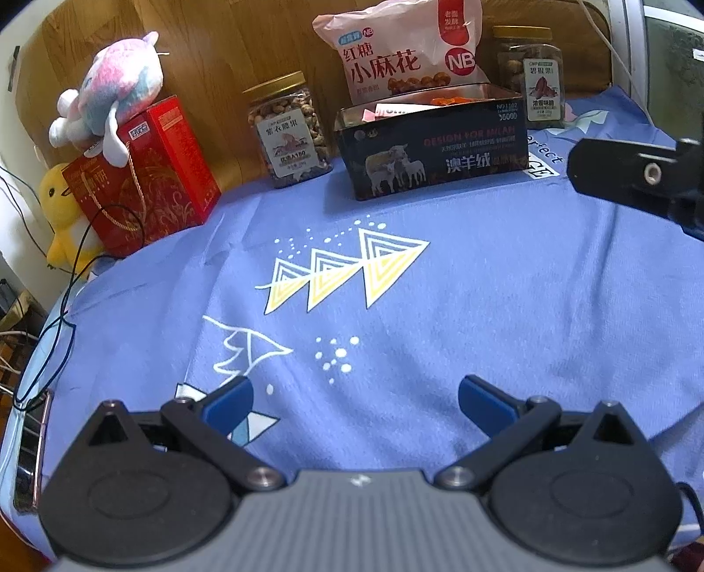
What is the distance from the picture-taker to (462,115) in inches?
10.94

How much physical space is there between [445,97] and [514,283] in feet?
1.013

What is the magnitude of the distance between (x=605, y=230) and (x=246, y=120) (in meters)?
0.518

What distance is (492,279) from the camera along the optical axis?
8.70 inches

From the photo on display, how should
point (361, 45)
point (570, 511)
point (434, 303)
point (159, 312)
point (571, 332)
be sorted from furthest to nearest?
point (361, 45), point (159, 312), point (434, 303), point (571, 332), point (570, 511)

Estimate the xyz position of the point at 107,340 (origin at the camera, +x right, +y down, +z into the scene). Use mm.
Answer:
(-290, 43, 293)

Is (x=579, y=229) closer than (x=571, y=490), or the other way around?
(x=571, y=490)

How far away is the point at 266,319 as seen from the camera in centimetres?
24.8

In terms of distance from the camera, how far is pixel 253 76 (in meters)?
0.406

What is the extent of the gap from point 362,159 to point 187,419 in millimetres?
300

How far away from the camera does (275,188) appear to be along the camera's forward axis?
44.4 cm

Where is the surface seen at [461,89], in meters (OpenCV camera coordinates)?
(0.138, -0.288, 0.359)

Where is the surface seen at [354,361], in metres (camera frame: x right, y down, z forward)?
(-0.003, 0.037, 0.205)

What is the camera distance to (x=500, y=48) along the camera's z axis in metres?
0.342

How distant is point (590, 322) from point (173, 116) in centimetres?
54.7

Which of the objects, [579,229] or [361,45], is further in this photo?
[361,45]

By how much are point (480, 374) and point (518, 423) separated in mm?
104

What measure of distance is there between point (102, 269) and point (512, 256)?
591 millimetres

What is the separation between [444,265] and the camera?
24.2 centimetres

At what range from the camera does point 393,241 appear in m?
0.278

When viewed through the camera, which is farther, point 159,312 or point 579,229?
point 159,312

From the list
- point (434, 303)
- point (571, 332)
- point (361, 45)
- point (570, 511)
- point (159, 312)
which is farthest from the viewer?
point (361, 45)

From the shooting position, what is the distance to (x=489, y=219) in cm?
26.5
